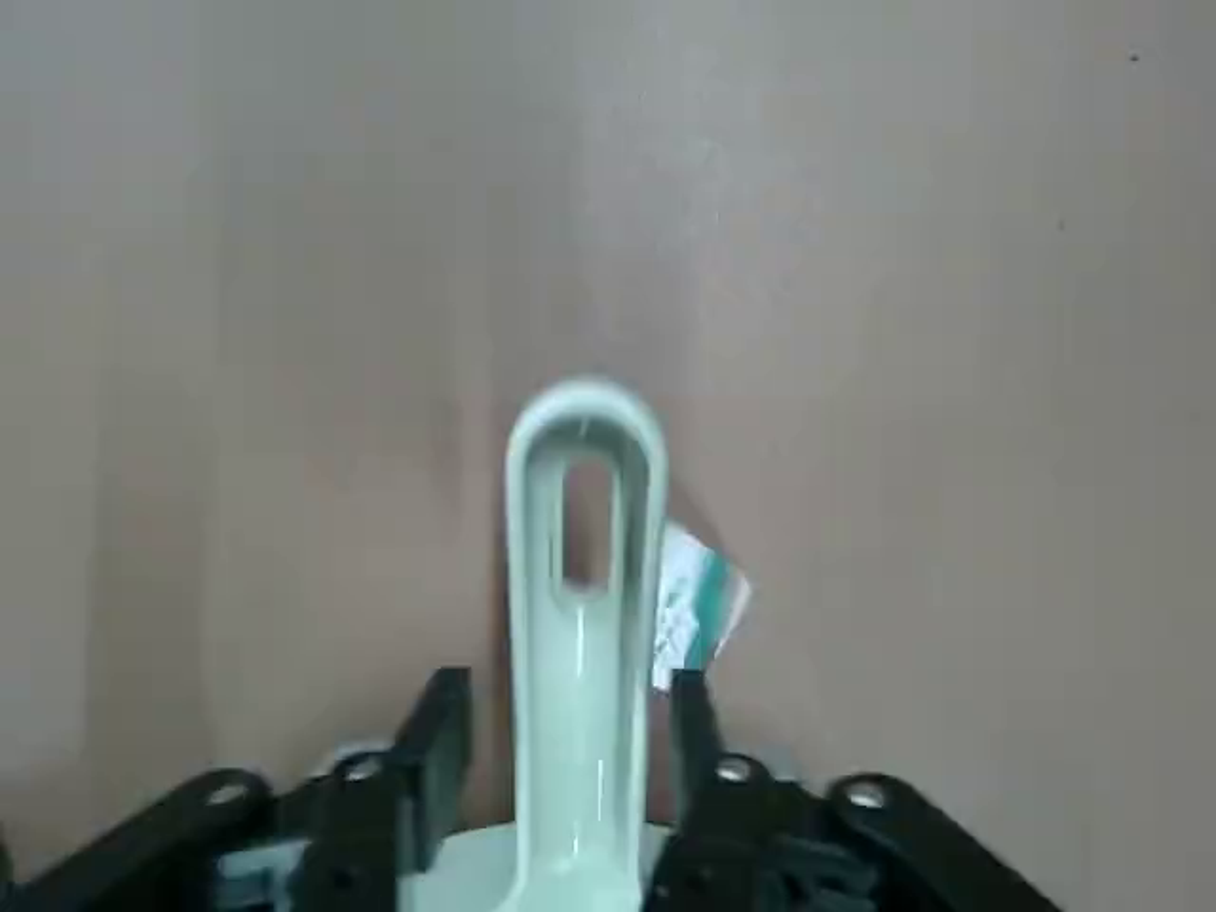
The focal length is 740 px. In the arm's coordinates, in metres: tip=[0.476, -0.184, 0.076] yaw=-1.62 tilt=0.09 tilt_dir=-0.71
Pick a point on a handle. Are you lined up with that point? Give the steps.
Handle: at (580, 641)
Going straight down, the gripper lands at: (572, 705)
Offset right in the image ≈ 0.001 m
Offset up in the image ≈ 0.013 m
Image right, in the arm's axes = (cos(yaw), sin(yaw)) = (cos(-1.62), sin(-1.62)) = (-0.049, -0.999)
Image up, in the arm's axes = (-sin(yaw), cos(yaw)) = (0.999, -0.049)
Move = offset right × image right + offset up × image up = 0.001 × (-0.049, -0.999) + 0.013 × (0.999, -0.049) = (0.013, -0.002) m
Target = tip + move = (0.476, -0.184) + (0.013, -0.002) = (0.489, -0.186) m
Length of the move = √(0.013² + (-0.002)²) = 0.013 m
Lined up (within 0.02 m)? 0.013 < 0.02, so yes
